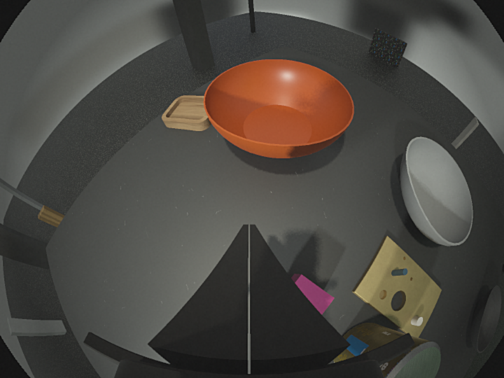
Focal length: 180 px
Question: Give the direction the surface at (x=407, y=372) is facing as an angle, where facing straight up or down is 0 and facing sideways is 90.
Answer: 0°

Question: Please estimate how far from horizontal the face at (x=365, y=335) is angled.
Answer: 90°

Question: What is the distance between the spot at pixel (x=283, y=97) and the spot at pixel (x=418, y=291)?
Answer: 38 cm

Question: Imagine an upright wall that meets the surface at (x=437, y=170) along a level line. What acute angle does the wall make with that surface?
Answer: 40°

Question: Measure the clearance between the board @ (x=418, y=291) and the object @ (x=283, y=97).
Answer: 14 cm

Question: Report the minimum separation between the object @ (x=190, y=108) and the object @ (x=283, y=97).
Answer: 3 cm

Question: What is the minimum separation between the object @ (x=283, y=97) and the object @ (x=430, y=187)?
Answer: 9 cm

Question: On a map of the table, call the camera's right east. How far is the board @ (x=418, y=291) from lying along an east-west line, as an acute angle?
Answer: 43°

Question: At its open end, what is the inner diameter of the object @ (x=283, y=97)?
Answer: 20 cm

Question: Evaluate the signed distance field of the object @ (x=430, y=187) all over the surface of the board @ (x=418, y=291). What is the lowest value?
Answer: 4 cm

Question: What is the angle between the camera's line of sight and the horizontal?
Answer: 64°

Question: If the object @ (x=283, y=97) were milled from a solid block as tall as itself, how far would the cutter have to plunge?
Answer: 7 cm

